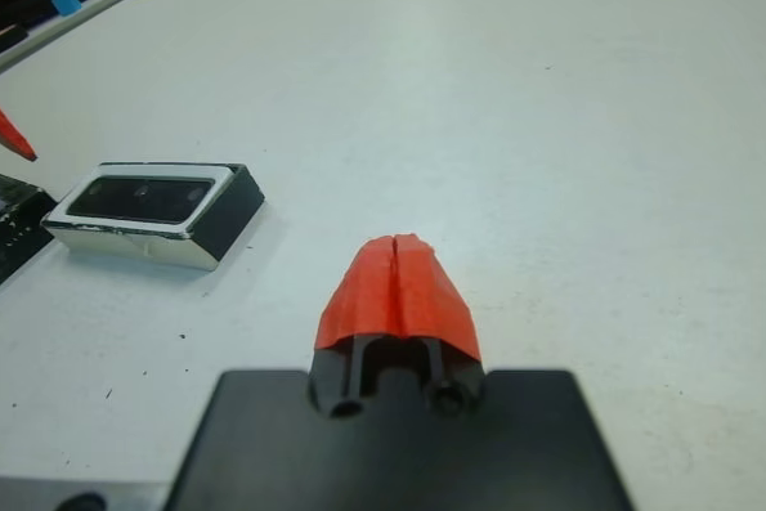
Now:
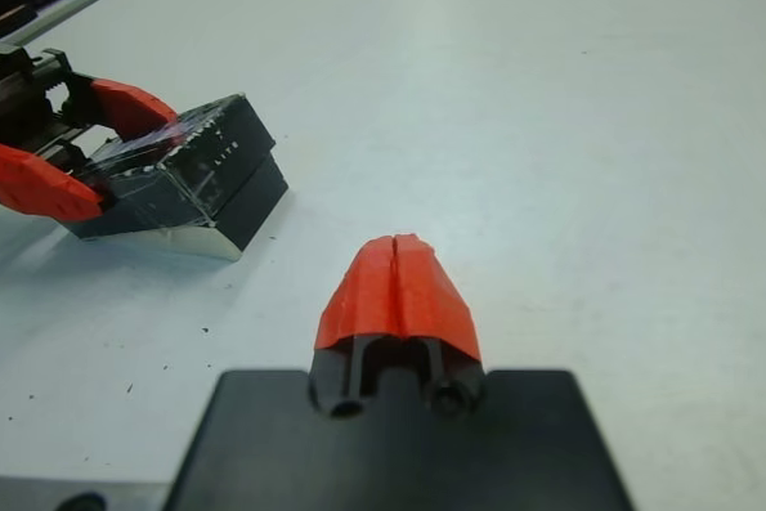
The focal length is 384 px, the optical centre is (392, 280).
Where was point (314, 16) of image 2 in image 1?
[297, 34]
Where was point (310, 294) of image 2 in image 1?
[284, 300]
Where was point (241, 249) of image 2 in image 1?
[218, 259]
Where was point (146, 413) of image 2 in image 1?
[122, 417]
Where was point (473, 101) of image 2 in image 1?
[443, 114]
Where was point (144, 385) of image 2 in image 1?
[122, 391]
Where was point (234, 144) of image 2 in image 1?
moved
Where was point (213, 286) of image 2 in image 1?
[190, 294]
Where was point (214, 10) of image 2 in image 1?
[200, 30]
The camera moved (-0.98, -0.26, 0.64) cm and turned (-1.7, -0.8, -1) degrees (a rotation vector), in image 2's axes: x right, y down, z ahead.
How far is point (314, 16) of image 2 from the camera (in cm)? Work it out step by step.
Same point in image 1: (297, 34)
Lens distortion: small
Corrected for the turn = (297, 34) rotated by (1.7, 0.8, 1) degrees = (305, 17)
Disparity in x = 305 - 314 = -9 px, too small to triangulate
Estimated depth ≈ 33.8 cm
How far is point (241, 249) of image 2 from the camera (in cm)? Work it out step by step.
Same point in image 1: (218, 259)
Lens distortion: small
Corrected for the turn = (218, 259) rotated by (1.7, 0.8, 1) degrees = (225, 245)
Disparity in x = 225 - 241 = -16 px
Pixels from centre = 225 - 392 = -167 px
Depth = (focal length · move right - pixels from centre · move ahead) / disparity = (384 · (-0.98) - (-167) · 0.64) / (-16) = (-376.32 - (-106.88)) / (-16) = -269.44 / (-16) = 16.8 cm
